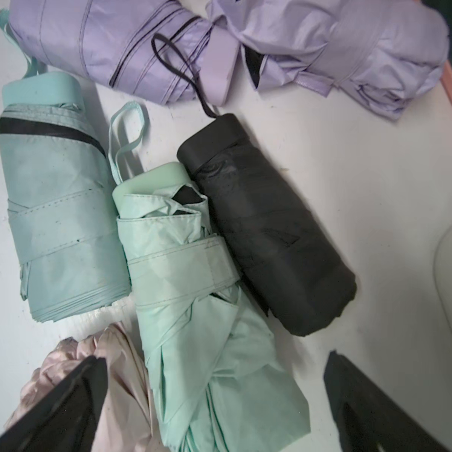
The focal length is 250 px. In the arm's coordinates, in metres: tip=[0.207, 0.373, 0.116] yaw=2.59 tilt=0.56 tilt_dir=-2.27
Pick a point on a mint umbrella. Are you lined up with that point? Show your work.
Mint umbrella: at (191, 274)
Spot straight below the gripper: (206, 325)
Offset right in the picture ≈ -0.010 m
Offset up in the picture ≈ 0.027 m
Picture right, in the arm's axes = (cos(yaw), sin(yaw)) = (cos(2.59), sin(2.59)) = (-0.852, 0.524)
Picture up, in the arm's axes = (-sin(yaw), cos(yaw)) = (-0.524, -0.852)
Move = offset right · picture right + offset up · picture up = -0.010 · (-0.852, 0.524) + 0.027 · (-0.524, -0.852) = (-0.006, -0.028) m
Target = tip + move = (0.207, 0.373) + (-0.006, -0.028) = (0.201, 0.345) m
Distance to move = √((-0.006)² + (-0.028)²) = 0.029 m
Lined up (within 0.02 m)? 0.029 ≥ 0.02, so no
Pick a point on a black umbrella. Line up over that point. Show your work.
Black umbrella: at (266, 243)
Spot straight below the gripper: (206, 325)
Offset right in the picture ≈ 0.040 m
Offset up in the picture ≈ 0.045 m
Picture right, in the arm's axes = (cos(yaw), sin(yaw)) = (cos(2.59), sin(2.59)) = (-0.852, 0.524)
Picture up, in the arm's axes = (-sin(yaw), cos(yaw)) = (-0.524, -0.852)
Move = offset right · picture right + offset up · picture up = 0.040 · (-0.852, 0.524) + 0.045 · (-0.524, -0.852) = (-0.058, -0.017) m
Target = tip + move = (0.207, 0.373) + (-0.058, -0.017) = (0.149, 0.356) m
Distance to move = √((-0.058)² + (-0.017)²) = 0.060 m
Lined up before moving (within 0.02 m)? 0.060 ≥ 0.02, so no
